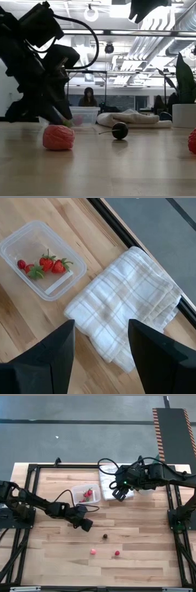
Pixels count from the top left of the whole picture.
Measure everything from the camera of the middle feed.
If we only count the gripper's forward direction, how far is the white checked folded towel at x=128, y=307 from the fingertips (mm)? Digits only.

274

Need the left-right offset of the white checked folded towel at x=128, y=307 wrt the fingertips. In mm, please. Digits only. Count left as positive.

-80

